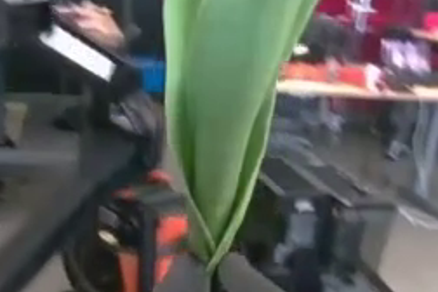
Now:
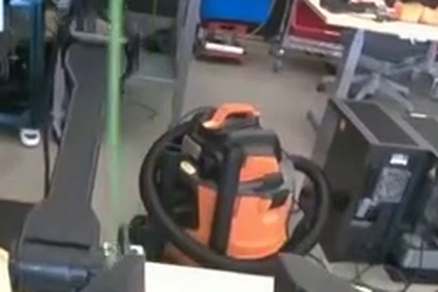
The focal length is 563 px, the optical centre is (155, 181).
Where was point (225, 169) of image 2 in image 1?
[142, 233]
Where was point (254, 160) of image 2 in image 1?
[167, 221]
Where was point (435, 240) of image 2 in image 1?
[349, 276]
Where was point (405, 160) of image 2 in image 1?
[310, 206]
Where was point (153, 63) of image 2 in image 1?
[66, 141]
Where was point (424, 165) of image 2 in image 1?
[327, 208]
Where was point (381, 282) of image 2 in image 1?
out of view
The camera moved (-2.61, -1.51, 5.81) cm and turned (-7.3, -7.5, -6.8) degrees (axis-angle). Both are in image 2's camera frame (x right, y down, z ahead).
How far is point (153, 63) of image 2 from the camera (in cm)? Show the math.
Match in image 1: (66, 141)
Lens distortion: small
With the camera's turn undone = (66, 141) rotated by (7.3, 7.5, 6.8) degrees = (149, 63)
Parallax in x = 149 − 153 = -4 px, too small to triangulate
Depth ≈ 285.2 cm
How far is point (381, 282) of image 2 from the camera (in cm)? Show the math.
Match in image 1: out of view, so can't triangulate
Depth ≈ 215.2 cm
